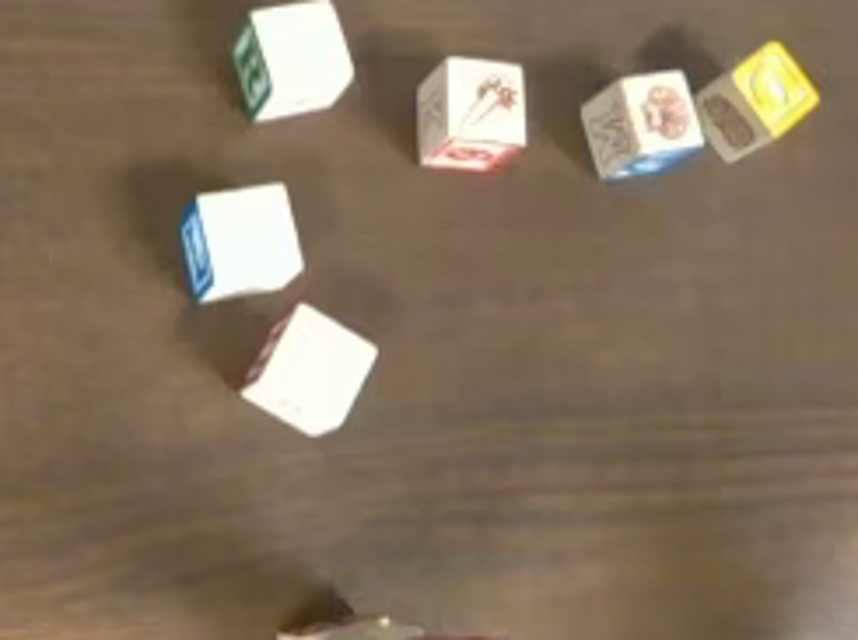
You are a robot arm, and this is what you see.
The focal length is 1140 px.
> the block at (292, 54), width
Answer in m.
0.037 meters
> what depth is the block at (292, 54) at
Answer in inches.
15.2 inches
